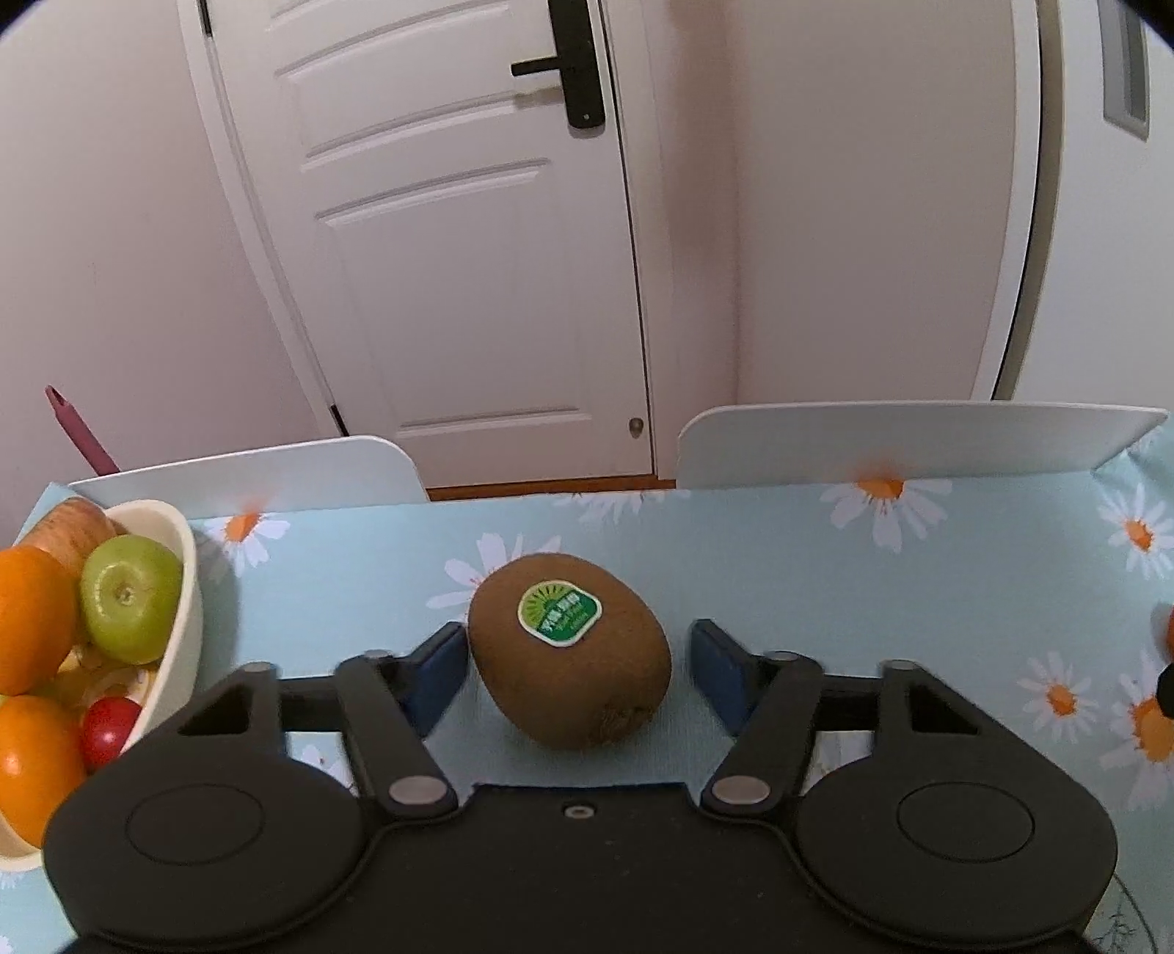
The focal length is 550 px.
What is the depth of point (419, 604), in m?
0.192
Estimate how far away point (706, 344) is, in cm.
109.5
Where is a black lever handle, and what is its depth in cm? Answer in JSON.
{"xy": [577, 64], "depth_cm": 69.8}
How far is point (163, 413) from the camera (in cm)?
77.1
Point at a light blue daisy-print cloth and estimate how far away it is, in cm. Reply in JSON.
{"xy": [1033, 591], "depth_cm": 15.0}
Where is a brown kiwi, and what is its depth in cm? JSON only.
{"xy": [585, 693], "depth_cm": 12.7}
